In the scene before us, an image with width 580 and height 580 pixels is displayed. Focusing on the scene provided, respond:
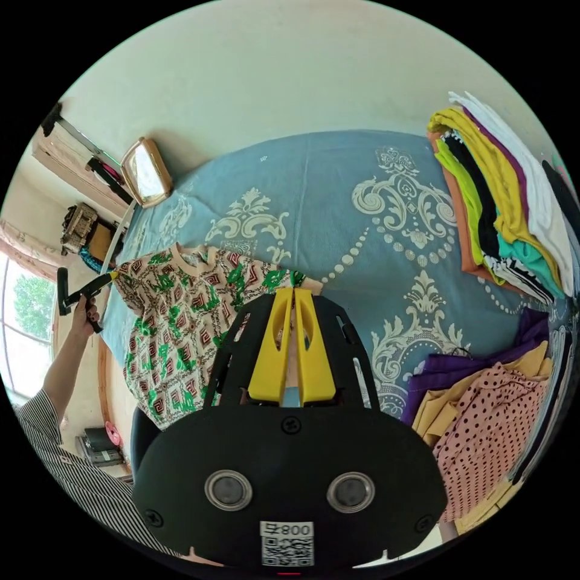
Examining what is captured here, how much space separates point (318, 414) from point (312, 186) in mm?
443

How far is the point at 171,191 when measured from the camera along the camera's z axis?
2.152 feet

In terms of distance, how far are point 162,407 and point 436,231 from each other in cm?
81.7

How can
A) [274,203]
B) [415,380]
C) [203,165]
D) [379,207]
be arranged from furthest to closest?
[203,165] → [274,203] → [379,207] → [415,380]

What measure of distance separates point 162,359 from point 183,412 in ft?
0.566

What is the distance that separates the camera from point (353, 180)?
13.22 inches

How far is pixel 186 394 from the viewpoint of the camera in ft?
1.086

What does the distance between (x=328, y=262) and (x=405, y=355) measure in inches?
8.25

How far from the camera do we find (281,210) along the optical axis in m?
0.378

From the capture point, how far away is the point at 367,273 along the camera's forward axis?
0.281 metres

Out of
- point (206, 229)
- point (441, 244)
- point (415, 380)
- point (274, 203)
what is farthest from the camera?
point (206, 229)

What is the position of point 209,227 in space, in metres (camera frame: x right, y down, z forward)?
(-0.247, -0.201, 0.453)

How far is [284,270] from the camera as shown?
0.326 m

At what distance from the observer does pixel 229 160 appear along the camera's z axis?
0.532m

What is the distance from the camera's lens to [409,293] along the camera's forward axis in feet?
0.811

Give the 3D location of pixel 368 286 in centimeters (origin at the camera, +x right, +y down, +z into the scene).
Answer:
(13.1, -1.4, 27.3)

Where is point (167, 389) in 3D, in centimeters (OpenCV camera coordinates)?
(-35.3, 26.7, 35.9)

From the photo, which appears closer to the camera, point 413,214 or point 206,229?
point 413,214

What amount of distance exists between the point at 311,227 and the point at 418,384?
34.7cm

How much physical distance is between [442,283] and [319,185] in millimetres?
342

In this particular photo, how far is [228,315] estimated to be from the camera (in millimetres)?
347

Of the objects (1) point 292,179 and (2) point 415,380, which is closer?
(2) point 415,380

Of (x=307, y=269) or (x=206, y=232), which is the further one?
(x=206, y=232)
